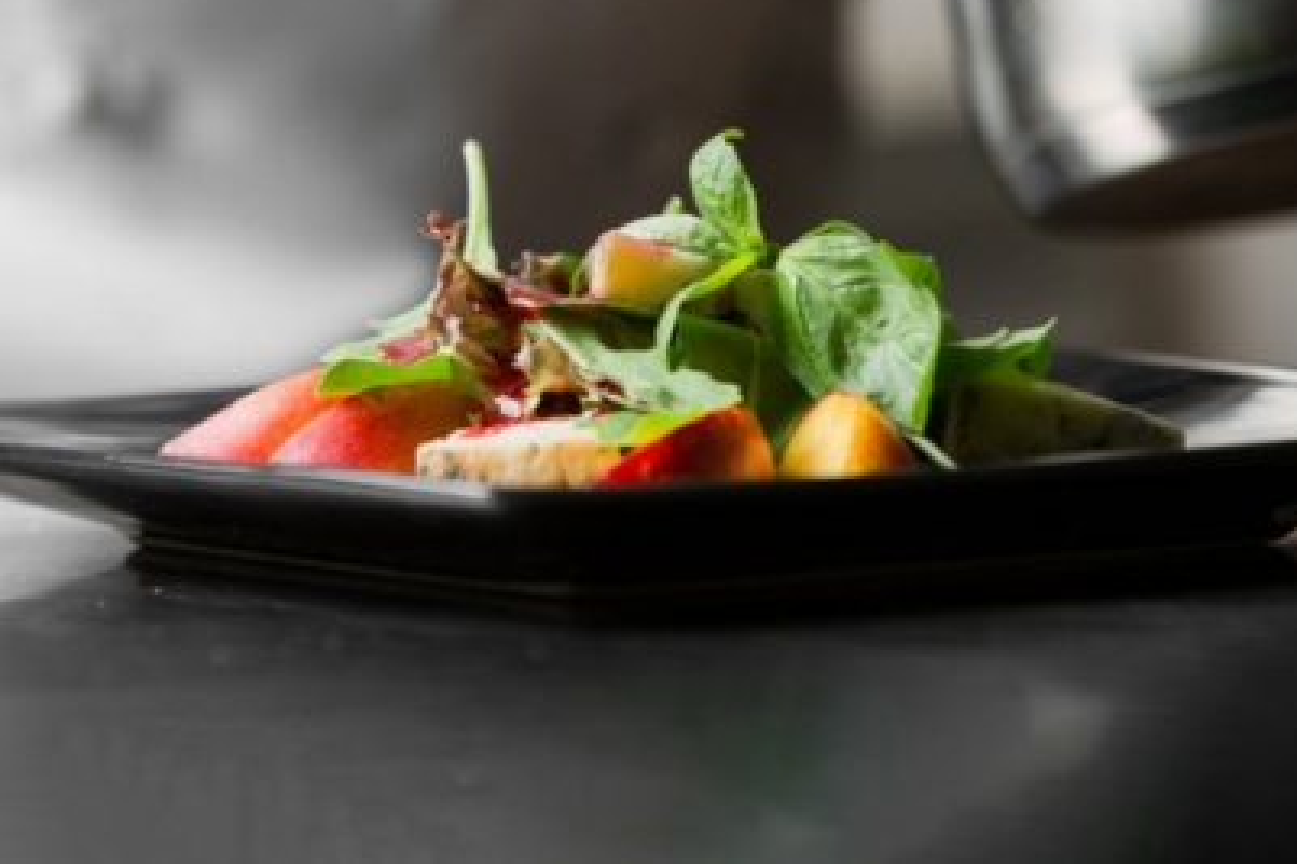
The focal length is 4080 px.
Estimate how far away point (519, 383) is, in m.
0.679
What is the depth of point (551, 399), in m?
0.663
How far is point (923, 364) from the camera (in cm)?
65.1
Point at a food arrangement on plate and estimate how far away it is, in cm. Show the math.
Position in the image: (677, 367)
Endpoints: (163, 454), (1172, 425)
Size in the image = √((1172 - 163)² + (454 - 425)²) = 1009 px
True size ≈ 16.4 cm
Depth = focal length · true size / size in the image = 4080 · 16.4 / 1009 = 66.3 cm
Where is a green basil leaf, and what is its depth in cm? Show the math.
Position in the image: (858, 321)
Endpoints: (800, 241), (926, 422)
Size in the image = √((926 - 800)² + (422 - 241)²) = 221 px
True size ≈ 3.6 cm
Depth = focal length · true size / size in the image = 4080 · 3.6 / 221 = 66.5 cm
